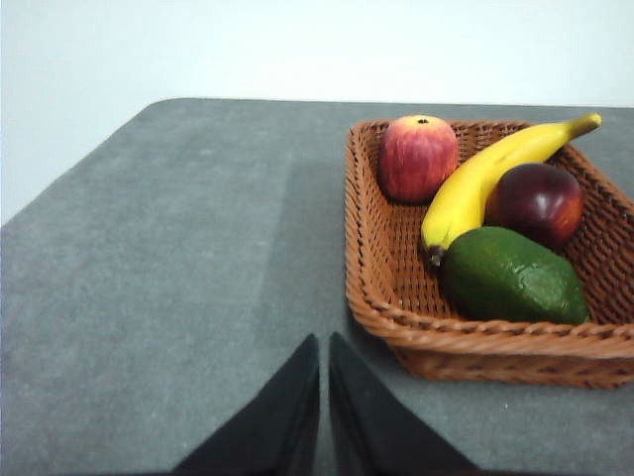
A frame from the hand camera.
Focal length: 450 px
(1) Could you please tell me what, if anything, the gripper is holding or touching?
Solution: The gripper doesn't appear to be holding or touching anything.
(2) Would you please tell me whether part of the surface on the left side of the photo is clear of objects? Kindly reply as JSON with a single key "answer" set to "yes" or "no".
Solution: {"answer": "yes"}
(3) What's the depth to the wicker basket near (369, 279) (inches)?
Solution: 9.3 inches.
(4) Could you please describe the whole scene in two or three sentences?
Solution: A brown woven basket sits on the right side of a speckled grey surface, with a pale background behind it. Inside are a red apple, a yellow banana, a dark reddish-purple fruit and a green avocado. The dark jaws of a gripper show at the bottom edge of the view.
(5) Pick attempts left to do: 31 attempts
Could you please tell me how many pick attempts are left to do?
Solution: 31 attempts
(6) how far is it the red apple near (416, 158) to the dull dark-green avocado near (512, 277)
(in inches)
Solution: 6.0 inches.
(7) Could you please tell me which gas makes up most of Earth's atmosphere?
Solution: Nitrogen makes up most of Earth's atmosphere.
